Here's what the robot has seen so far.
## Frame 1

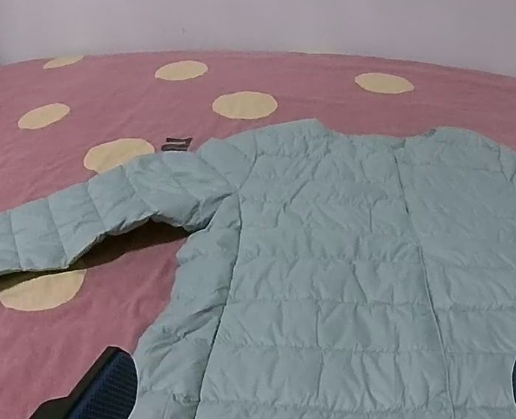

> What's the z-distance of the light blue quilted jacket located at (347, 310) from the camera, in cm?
36.6 cm
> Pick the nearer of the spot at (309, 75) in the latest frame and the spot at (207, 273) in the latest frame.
The spot at (207, 273) in the latest frame
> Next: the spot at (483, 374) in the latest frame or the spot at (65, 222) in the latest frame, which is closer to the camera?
The spot at (483, 374) in the latest frame
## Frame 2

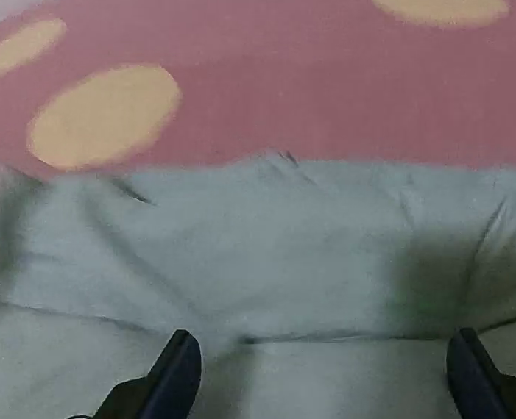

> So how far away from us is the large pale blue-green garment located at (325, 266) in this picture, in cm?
13.2 cm
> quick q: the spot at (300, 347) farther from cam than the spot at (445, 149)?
No
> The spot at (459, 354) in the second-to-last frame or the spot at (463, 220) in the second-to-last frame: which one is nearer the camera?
The spot at (459, 354) in the second-to-last frame
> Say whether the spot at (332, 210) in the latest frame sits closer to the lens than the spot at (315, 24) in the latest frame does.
Yes
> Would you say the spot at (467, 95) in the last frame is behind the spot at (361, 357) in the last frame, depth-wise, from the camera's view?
Yes
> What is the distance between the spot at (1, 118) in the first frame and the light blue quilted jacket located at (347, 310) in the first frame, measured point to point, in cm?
74.5 cm
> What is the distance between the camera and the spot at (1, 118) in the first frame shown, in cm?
76.8 cm
